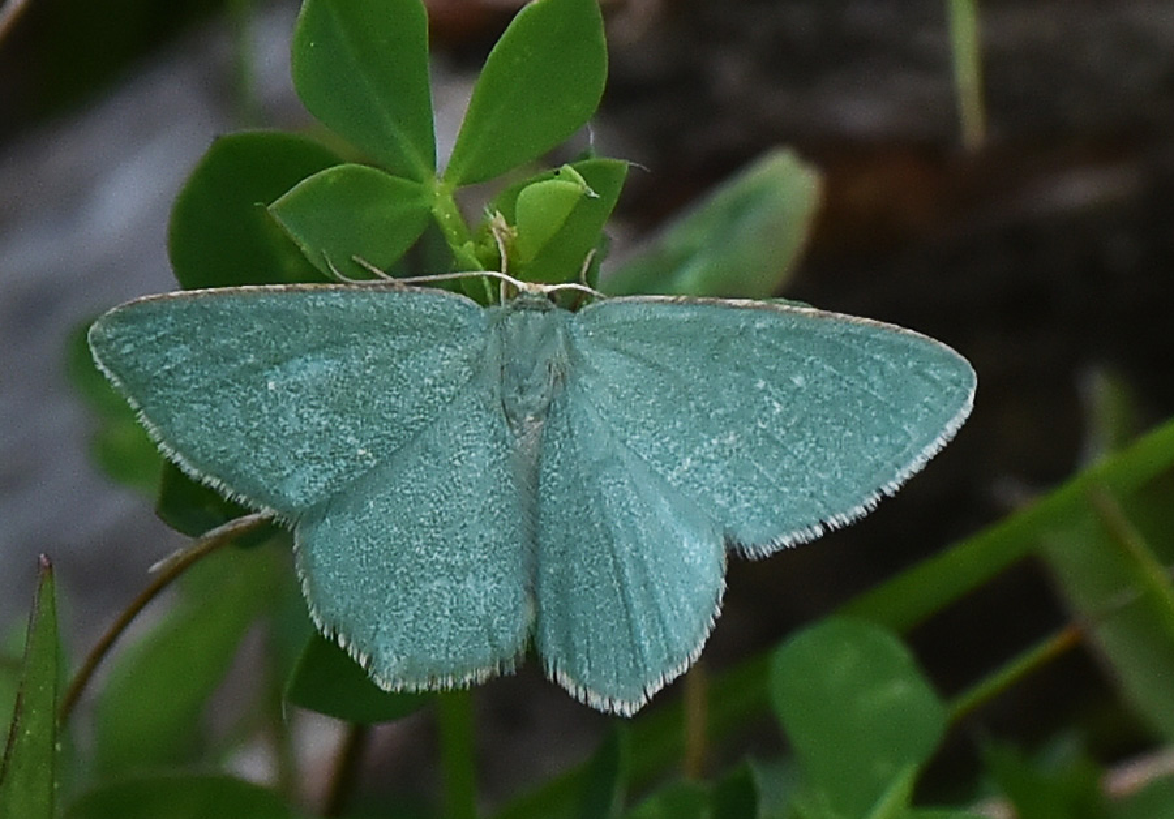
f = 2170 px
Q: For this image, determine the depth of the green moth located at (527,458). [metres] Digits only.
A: 0.068
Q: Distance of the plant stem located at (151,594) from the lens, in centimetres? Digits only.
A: 6.8
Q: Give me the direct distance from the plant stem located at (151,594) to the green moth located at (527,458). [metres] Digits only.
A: 0.012
